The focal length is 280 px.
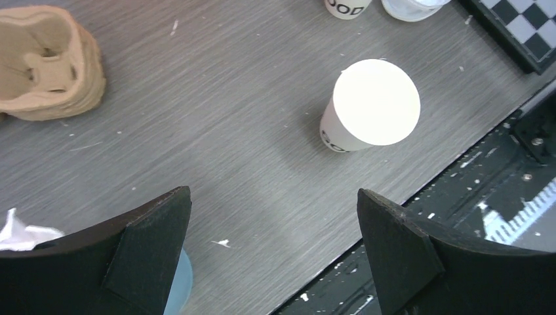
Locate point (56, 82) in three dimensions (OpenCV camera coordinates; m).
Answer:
(-0.250, -0.087, 0.316)

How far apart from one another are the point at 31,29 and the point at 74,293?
1.137ft

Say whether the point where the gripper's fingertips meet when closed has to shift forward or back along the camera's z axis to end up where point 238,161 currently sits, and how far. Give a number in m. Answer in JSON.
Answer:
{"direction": "forward", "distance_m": 0.213}

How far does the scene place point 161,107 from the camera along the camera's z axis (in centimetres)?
36.3

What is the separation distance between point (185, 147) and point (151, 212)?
0.869 ft

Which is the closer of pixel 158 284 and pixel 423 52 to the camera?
pixel 158 284

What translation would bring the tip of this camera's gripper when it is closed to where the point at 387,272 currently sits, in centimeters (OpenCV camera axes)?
(4.5, 2.6, -4.1)

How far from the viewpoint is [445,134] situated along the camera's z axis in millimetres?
401

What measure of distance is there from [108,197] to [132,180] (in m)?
0.03

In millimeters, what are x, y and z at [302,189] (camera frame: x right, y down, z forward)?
(32, 39, 366)

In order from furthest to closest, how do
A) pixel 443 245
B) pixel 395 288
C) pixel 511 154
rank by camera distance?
pixel 511 154, pixel 395 288, pixel 443 245

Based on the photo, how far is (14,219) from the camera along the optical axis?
0.32m

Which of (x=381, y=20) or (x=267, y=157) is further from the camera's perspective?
(x=381, y=20)

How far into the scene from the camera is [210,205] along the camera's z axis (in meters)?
0.35

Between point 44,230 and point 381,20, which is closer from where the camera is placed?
point 44,230

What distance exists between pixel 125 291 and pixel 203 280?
272 millimetres

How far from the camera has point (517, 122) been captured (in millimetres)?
413

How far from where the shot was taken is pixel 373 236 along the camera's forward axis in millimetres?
125

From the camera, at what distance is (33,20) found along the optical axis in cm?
28.3

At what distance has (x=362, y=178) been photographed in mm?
377

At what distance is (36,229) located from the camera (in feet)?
1.06

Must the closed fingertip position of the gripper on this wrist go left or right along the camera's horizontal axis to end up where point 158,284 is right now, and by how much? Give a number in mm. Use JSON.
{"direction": "left", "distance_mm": 44}

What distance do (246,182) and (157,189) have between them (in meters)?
0.11

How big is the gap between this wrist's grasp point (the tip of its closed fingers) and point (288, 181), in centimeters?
21.7

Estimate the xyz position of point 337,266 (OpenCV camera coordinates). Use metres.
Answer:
(0.075, 0.134, 0.354)

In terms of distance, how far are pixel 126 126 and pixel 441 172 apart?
1.397ft

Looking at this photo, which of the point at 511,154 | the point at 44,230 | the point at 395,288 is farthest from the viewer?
the point at 511,154
